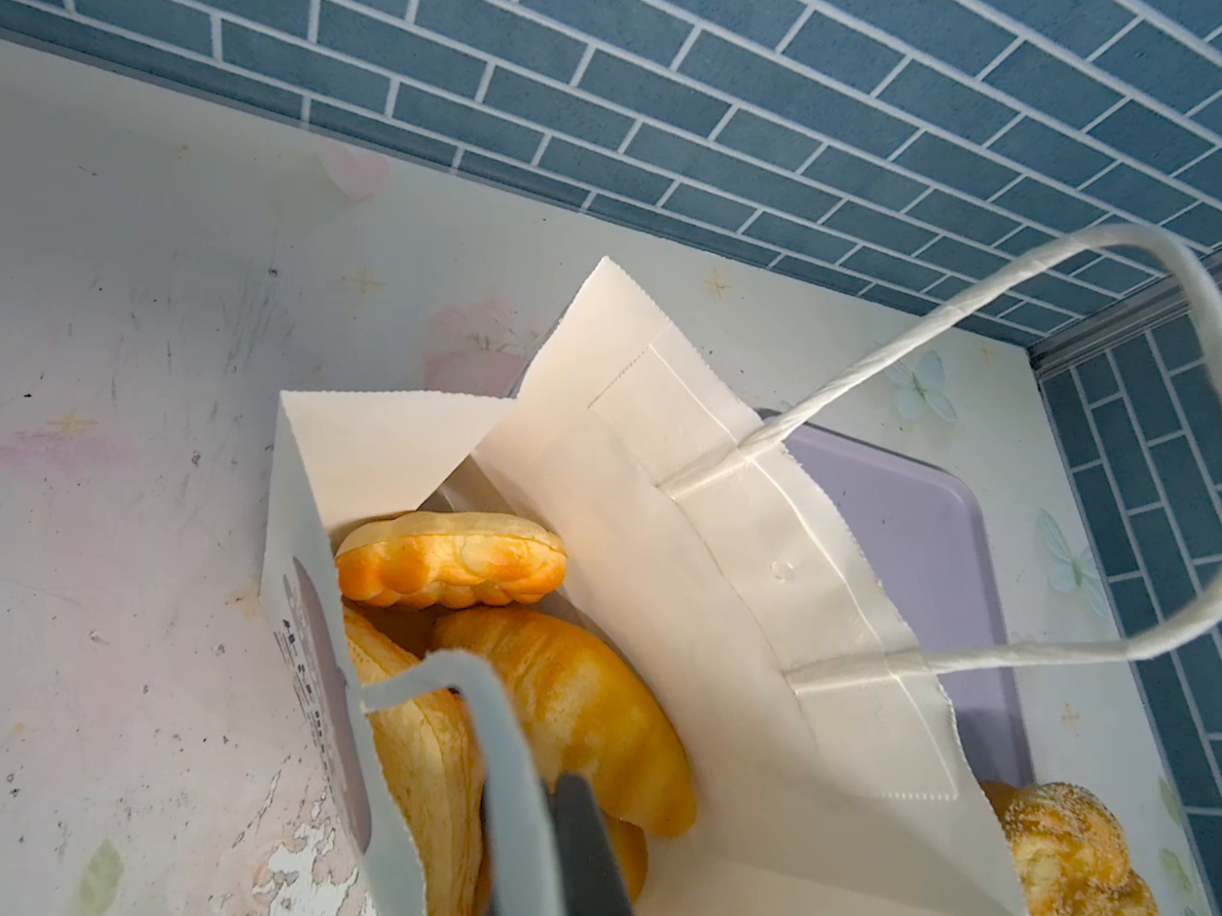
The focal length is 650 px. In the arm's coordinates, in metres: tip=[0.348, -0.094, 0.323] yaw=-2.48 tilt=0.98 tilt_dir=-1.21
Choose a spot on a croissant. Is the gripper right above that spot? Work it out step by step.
Croissant: pixel (581, 719)
Where the gripper would land: (308, 775)
Error right in the image ≈ 0.066 m
Error up in the image ≈ 0.017 m
Image right, in the arm's axes = (cos(yaw), sin(yaw)) = (cos(-2.48), sin(-2.48)) = (-0.789, -0.614)
Image up, in the arm's axes = (-sin(yaw), cos(yaw)) = (0.614, -0.789)
Move = error right × image right + error up × image up = 0.066 × (-0.789, -0.614) + 0.017 × (0.614, -0.789) = (-0.042, -0.054) m
Goal = tip + move = (0.348, -0.094) + (-0.042, -0.054) = (0.306, -0.148) m
Length of the move = √((-0.042)² + (-0.054)²) = 0.068 m
Lined up (within 0.02 m)? 0.068 ≥ 0.02, so no
